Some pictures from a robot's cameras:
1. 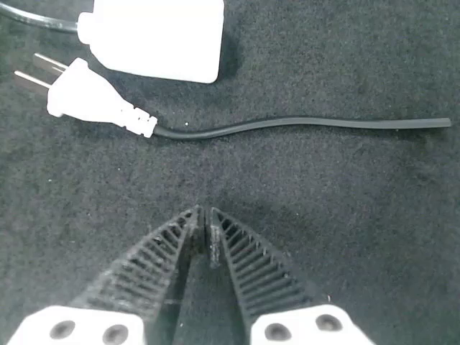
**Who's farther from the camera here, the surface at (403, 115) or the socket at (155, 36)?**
the surface at (403, 115)

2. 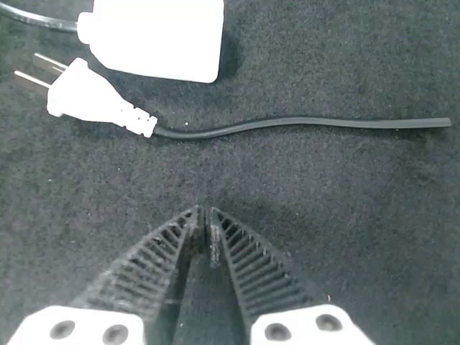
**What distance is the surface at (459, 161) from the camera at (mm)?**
143 mm

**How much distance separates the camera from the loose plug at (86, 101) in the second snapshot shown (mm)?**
123 mm

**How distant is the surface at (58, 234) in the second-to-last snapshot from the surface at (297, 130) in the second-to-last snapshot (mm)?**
106 mm

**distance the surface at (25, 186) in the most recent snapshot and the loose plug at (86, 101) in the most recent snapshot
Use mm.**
44 mm

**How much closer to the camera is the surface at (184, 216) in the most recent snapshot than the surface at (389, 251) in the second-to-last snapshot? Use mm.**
20 mm

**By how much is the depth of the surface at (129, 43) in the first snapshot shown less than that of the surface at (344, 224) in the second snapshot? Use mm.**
21 mm

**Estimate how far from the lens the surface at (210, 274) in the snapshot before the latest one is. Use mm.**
132 mm

